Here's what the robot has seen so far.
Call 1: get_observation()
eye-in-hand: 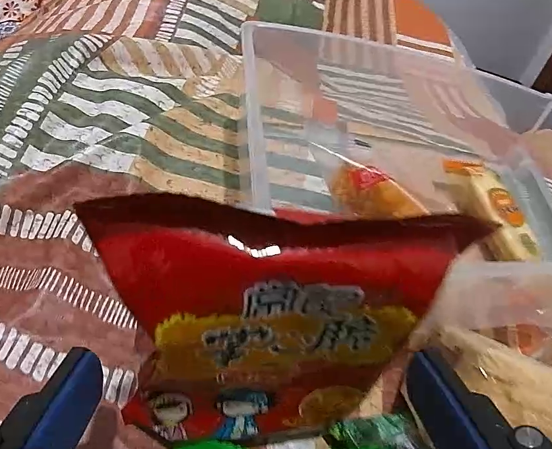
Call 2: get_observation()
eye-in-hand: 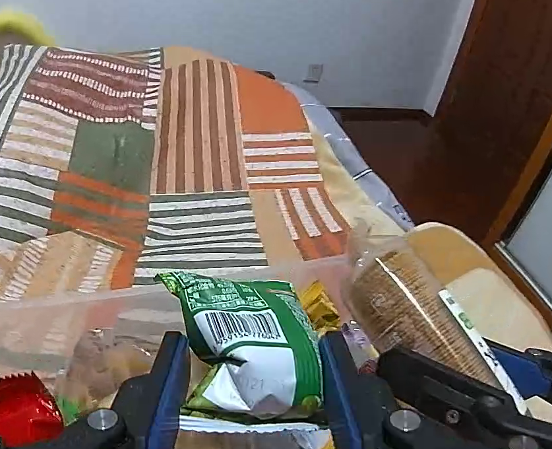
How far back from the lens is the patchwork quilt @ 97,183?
Roughly 442 millimeters.
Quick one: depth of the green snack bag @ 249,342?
Roughly 106 millimeters.
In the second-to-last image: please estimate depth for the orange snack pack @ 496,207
Roughly 231 millimeters.
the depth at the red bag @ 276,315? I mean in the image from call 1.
Roughly 89 millimeters.
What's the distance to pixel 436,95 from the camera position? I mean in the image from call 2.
Roughly 2158 millimeters.
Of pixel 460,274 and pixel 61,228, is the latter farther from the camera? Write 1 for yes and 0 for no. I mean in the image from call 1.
1
